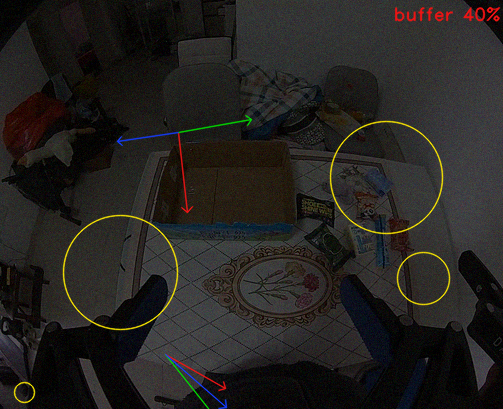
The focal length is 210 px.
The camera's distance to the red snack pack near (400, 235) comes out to 51 cm.
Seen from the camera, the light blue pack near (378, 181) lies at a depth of 59 cm.
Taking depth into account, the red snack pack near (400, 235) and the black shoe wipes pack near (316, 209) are 29 cm apart.
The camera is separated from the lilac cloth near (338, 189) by 57 cm.
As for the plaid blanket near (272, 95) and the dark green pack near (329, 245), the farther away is the plaid blanket.
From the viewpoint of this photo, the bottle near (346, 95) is 109 cm away.
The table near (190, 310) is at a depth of 45 cm.
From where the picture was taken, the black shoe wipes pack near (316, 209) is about 56 cm away.
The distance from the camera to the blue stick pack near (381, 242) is 51 cm.
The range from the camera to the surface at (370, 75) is 97 cm.
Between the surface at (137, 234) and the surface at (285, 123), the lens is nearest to the surface at (137, 234).
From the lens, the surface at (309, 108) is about 113 cm away.
